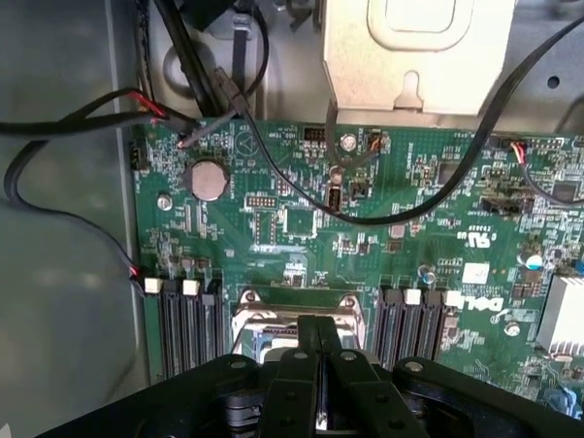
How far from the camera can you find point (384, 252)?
20.9 cm

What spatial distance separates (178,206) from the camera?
0.21m

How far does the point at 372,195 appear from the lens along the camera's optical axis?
0.20 m

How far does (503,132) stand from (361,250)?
0.302 ft

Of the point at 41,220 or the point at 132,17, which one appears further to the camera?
the point at 132,17

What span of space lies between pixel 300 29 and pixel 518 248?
0.531ft

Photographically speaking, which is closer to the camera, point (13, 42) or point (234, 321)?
point (13, 42)

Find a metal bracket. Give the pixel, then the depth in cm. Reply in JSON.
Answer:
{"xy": [419, 41], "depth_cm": 10.2}

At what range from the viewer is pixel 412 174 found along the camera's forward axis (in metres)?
0.20

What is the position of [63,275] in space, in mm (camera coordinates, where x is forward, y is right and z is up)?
(151, -92, -23)

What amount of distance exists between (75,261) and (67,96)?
67 millimetres

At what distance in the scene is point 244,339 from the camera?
0.22 meters

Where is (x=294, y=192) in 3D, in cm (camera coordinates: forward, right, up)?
(20.1, 0.1, 1.4)

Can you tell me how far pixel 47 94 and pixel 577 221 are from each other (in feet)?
0.82

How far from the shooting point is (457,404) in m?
0.09

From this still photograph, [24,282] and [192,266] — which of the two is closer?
[24,282]

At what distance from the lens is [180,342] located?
227mm

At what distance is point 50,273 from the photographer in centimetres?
14.3
